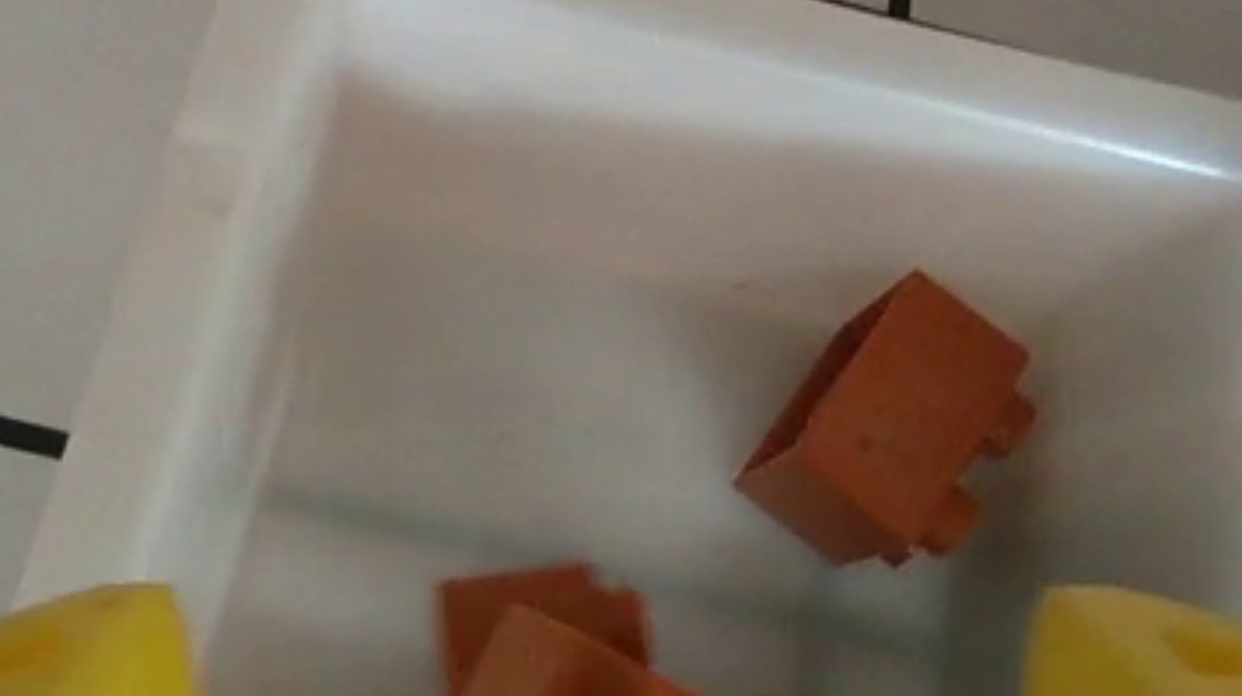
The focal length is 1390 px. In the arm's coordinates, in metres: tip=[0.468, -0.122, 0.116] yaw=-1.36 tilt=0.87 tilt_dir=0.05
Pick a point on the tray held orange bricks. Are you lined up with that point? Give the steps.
Tray held orange bricks: at (890, 417)
Spot straight below the gripper: (489, 687)
Offset right in the image ≈ 0.051 m
Offset up in the image ≈ 0.032 m
Image right, in the arm's axes = (cos(yaw), sin(yaw)) = (cos(-1.36), sin(-1.36)) = (0.209, -0.978)
Image up, in the arm's axes = (-sin(yaw), cos(yaw)) = (0.978, 0.209)
Move = offset right × image right + offset up × image up = 0.051 × (0.209, -0.978) + 0.032 × (0.978, 0.209) = (0.042, -0.043) m
New position = tip + move = (0.468, -0.122) + (0.042, -0.043) = (0.510, -0.165) m
Length of the move = √(0.042² + (-0.043)²) = 0.060 m
Lined up (within 0.02 m)? 0.060 ≥ 0.02, so no
